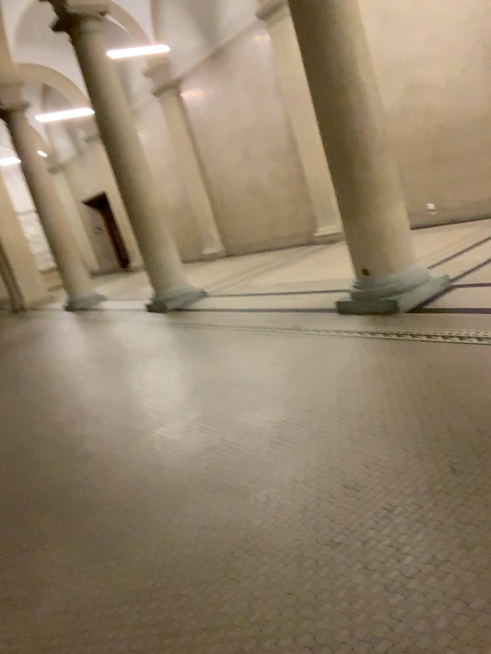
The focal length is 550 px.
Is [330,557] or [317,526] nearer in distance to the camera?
[330,557]

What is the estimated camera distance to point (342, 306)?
189 inches

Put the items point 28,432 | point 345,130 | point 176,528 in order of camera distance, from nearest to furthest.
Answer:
1. point 176,528
2. point 28,432
3. point 345,130

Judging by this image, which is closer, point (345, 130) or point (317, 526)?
point (317, 526)

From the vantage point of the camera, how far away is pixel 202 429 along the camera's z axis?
3217 mm

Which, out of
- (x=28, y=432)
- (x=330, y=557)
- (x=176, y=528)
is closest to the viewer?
(x=330, y=557)

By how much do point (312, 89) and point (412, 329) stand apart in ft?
6.82

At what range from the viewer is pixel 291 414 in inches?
121

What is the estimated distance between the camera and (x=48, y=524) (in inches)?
102

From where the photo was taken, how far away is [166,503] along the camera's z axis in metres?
2.49

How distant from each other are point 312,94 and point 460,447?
319 cm

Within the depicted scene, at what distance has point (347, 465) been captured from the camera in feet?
7.85

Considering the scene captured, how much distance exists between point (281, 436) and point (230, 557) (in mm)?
906

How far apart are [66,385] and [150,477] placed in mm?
2350

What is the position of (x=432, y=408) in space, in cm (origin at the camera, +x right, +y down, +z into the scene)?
(92, 44, 267)

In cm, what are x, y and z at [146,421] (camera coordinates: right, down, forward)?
(-65, 67, 359)

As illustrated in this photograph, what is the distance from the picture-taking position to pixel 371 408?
2855 mm

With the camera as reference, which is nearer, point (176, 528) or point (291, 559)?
point (291, 559)

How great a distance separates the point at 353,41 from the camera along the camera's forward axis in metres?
4.33

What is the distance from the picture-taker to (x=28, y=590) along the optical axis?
2145mm

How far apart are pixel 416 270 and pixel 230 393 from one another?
224 centimetres

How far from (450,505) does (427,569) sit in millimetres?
330

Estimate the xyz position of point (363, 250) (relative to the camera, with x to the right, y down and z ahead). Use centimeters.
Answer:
(102, -60, 470)
